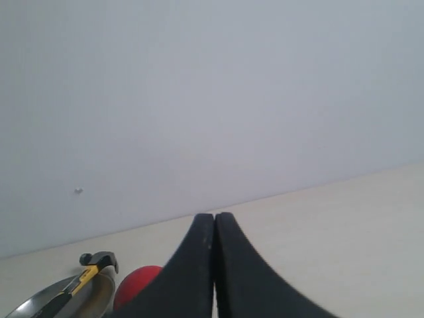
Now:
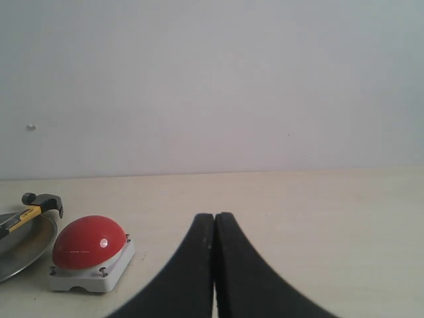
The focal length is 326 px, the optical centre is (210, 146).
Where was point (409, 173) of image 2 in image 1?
out of view
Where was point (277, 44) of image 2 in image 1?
[288, 63]
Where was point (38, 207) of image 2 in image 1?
[95, 266]
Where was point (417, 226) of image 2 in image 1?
out of view
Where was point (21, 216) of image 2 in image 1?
[81, 278]
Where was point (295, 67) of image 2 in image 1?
[312, 81]
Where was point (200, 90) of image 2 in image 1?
[224, 123]
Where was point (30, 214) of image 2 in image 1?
[88, 275]
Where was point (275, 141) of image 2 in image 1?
[309, 156]
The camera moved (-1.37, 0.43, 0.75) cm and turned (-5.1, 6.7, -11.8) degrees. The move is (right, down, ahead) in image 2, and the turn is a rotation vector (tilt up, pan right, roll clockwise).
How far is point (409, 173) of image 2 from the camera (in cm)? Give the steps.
Same point in image 1: out of view, so can't triangulate
Estimated depth: about 63.6 cm
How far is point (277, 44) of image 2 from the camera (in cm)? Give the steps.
Same point in image 1: (288, 63)
Lens distortion: small
With the camera's turn undone = (288, 63) rotated by (5.1, -6.7, 11.8) degrees = (268, 48)
Parallax in x = 268 - 277 = -9 px, too small to triangulate
Estimated depth: about 59.4 cm
